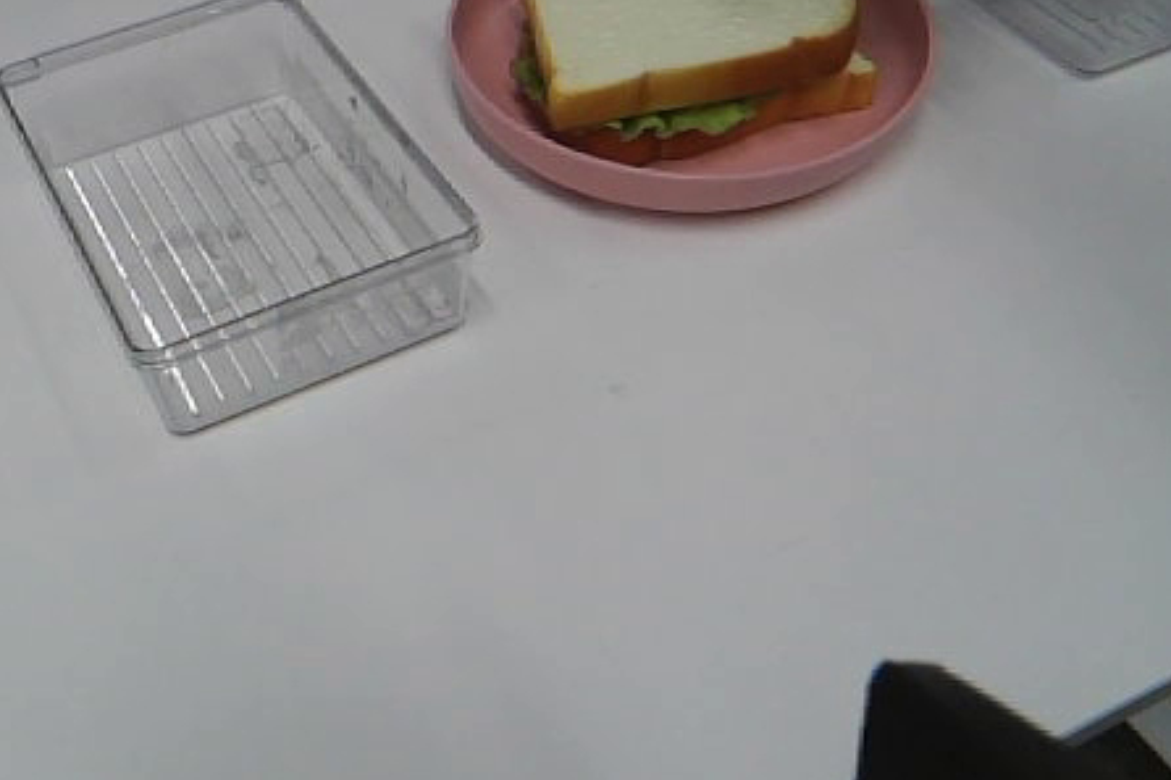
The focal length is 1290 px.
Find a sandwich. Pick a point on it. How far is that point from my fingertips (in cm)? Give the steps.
Where the fingertips would meet: pixel (404, 761), depth ≈ 12.1 cm
Sandwich: pixel (686, 6), depth ≈ 53.4 cm
Ahead = object depth - fingertip depth = 53.4 - 12.1 = 41.3 cm
Right of the fingertips ≈ 11.6 cm
Down from the fingertips ≈ -20.2 cm
Distance = √(ahead² + right² + down²) = √(41.3² + 11.6² + (-20.2)²) = 47.4 cm
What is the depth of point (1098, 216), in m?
0.519
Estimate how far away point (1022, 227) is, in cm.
51.7
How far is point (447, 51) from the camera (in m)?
0.568
